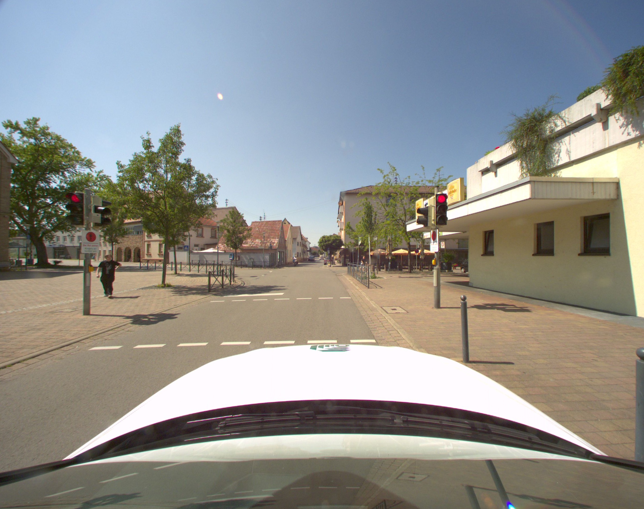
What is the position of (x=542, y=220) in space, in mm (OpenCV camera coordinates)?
(6625, -994, 7406)

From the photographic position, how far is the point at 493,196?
261 inches

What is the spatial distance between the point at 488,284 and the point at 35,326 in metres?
13.6

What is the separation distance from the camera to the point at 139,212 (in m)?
12.9

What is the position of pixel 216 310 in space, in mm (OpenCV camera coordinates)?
(-3099, 1606, 6805)

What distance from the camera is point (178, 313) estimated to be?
6.71 meters

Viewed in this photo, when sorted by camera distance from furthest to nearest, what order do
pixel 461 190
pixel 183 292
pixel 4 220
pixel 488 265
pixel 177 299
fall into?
pixel 4 220 > pixel 183 292 > pixel 488 265 > pixel 177 299 > pixel 461 190

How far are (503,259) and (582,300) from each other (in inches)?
113

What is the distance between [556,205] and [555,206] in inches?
8.3

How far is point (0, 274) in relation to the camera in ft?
58.6

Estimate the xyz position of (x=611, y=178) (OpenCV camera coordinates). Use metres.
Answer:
(6.66, -1.71, 5.62)

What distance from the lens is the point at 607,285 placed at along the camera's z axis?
18.9ft

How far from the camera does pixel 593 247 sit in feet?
20.1

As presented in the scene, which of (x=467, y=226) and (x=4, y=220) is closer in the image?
(x=467, y=226)

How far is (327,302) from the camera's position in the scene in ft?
25.0

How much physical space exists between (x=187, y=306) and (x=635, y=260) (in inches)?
448

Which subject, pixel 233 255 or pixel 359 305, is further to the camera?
pixel 233 255

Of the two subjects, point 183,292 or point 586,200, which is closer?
point 586,200

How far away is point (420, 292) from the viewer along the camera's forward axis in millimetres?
8959

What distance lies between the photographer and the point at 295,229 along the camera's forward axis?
60886mm

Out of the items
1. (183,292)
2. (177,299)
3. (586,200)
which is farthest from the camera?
(183,292)

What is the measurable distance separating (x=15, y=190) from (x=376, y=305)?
39089 millimetres

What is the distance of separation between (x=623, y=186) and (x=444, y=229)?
23.2ft
